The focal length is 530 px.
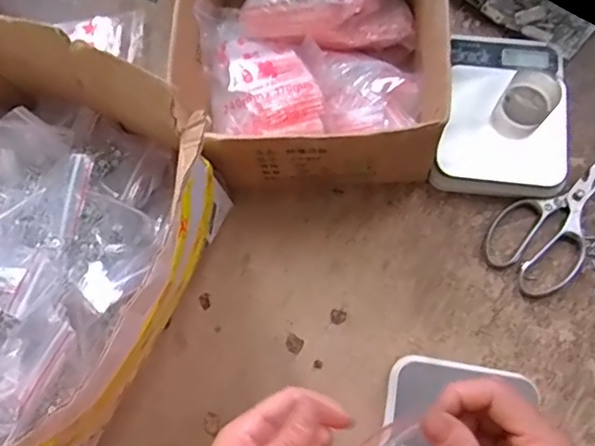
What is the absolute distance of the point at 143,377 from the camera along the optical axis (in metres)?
0.565

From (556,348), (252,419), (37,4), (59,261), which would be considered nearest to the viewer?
(252,419)

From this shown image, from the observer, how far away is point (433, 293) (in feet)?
1.883

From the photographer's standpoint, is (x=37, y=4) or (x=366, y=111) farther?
(x=37, y=4)

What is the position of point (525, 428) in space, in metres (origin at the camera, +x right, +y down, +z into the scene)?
(0.128, 0.115, 0.296)

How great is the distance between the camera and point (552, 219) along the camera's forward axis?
1.914ft

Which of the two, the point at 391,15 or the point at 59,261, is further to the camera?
the point at 391,15

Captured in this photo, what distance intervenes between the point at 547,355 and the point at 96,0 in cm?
70.8

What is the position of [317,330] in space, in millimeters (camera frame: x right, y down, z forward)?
(21, 114, 568)

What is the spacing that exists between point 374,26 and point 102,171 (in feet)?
1.142

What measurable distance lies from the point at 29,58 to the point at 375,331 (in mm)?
412

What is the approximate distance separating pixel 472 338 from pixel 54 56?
474 millimetres

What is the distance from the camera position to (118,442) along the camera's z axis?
0.549m

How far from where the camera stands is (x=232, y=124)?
22.13 inches

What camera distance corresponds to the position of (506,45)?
0.645m

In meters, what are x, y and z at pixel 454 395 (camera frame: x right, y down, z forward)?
(0.092, 0.101, 0.309)

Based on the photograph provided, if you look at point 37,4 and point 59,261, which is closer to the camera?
point 59,261

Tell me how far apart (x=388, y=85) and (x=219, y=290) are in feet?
0.955

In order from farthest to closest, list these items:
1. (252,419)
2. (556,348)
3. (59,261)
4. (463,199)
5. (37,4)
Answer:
(37,4), (463,199), (556,348), (59,261), (252,419)

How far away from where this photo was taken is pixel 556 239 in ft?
1.875

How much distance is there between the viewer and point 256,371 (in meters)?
0.561

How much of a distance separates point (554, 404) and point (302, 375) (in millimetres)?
256

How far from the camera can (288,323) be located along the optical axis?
1.880 ft
